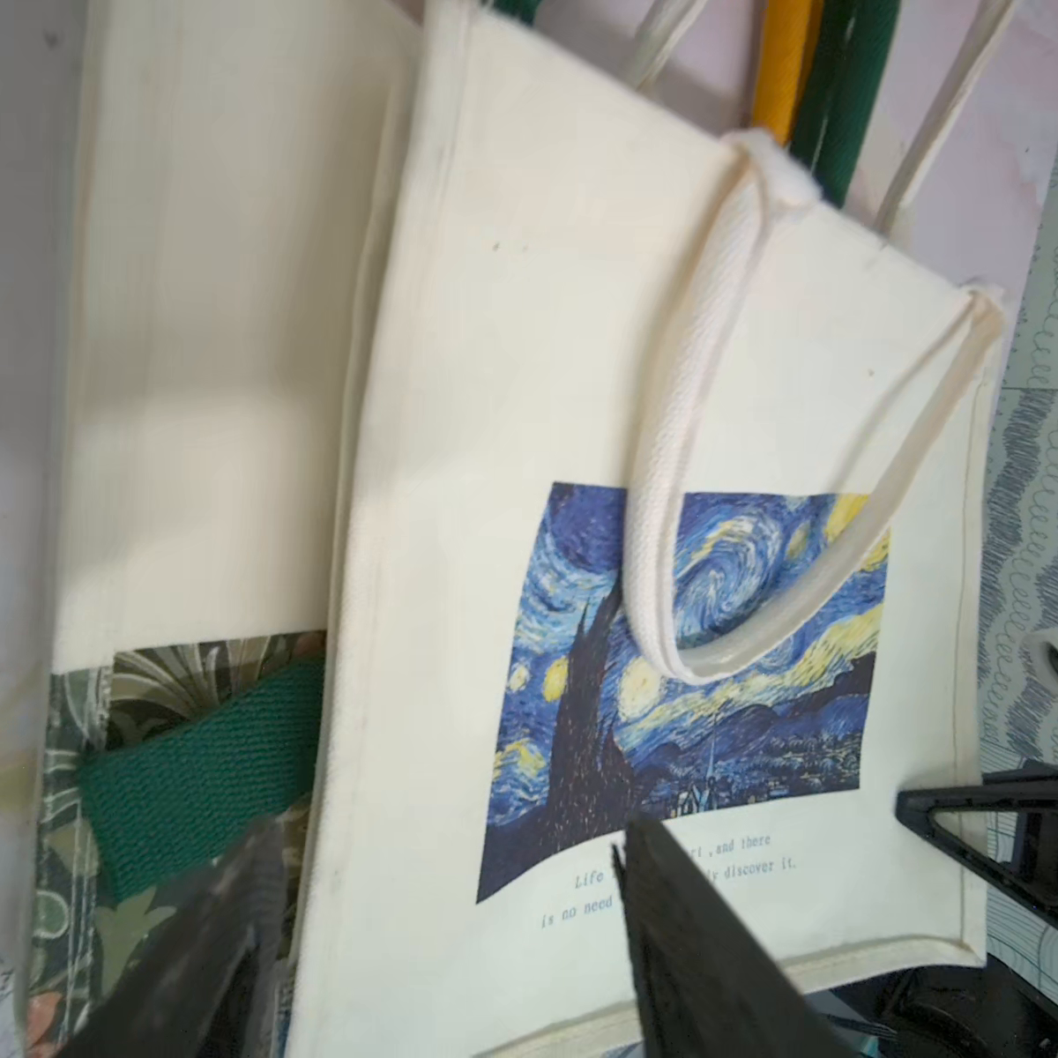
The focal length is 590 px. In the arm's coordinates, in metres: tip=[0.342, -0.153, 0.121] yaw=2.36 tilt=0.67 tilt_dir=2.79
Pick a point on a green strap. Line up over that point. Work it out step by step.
Green strap: at (198, 778)
Where the gripper would land: (294, 680)
Gap right in the picture ≈ -0.024 m
Gap up in the picture ≈ -0.018 m
Picture right, in the arm's axes = (cos(yaw), sin(yaw)) = (cos(2.36), sin(2.36)) = (-0.710, 0.704)
Picture up, in the arm's axes = (-sin(yaw), cos(yaw)) = (-0.704, -0.710)
Move = gap right × picture right + gap up × picture up = -0.024 × (-0.710, 0.704) + (-0.018) × (-0.704, -0.710) = (0.030, -0.004) m
New position = tip + move = (0.342, -0.153) + (0.030, -0.004) = (0.372, -0.157) m
Length of the move = √(0.030² + (-0.004)²) = 0.030 m
Lined up to begin with (within 0.02 m)? 0.030 ≥ 0.02, so no
